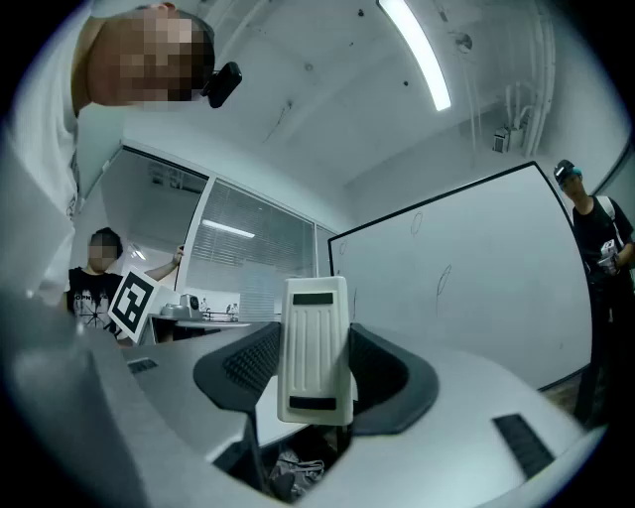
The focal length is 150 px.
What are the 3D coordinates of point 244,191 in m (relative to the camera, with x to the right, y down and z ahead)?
(-0.696, -0.570, 1.283)

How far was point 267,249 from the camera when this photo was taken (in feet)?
4.393

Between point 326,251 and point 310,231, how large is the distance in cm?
34.9

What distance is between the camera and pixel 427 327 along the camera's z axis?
0.469 m

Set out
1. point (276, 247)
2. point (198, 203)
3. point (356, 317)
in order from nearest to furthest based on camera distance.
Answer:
point (356, 317), point (198, 203), point (276, 247)

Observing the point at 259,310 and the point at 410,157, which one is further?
the point at 410,157

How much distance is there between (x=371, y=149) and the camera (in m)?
2.148

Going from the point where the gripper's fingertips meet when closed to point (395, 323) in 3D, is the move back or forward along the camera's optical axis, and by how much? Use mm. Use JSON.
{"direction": "forward", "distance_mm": 449}

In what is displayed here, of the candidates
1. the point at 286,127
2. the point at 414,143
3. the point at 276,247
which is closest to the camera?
the point at 276,247

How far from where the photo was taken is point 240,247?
1149 millimetres

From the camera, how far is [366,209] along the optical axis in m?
2.532

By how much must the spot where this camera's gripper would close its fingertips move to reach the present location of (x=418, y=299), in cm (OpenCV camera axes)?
(41.0, 13.7, 41.6)

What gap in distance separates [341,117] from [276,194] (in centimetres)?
146.7

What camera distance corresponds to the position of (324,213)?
84.54 inches

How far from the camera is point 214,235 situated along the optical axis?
1.004m

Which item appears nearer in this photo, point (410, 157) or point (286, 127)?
point (286, 127)

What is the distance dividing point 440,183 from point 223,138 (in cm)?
287.6

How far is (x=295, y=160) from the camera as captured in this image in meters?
1.979

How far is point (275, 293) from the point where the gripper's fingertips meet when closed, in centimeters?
127.2

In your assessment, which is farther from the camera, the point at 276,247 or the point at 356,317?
the point at 276,247

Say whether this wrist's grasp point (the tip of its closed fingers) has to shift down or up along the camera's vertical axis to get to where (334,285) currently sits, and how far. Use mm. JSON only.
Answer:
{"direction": "up", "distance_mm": 29}

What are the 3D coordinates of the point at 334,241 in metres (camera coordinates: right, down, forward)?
(0.099, -0.062, 0.876)

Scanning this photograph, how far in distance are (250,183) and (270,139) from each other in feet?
3.003

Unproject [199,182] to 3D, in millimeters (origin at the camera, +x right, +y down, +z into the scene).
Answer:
(-1031, -612, 1038)

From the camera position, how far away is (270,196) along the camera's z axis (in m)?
1.487

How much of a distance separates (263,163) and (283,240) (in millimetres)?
974

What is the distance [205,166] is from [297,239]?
1.164 m
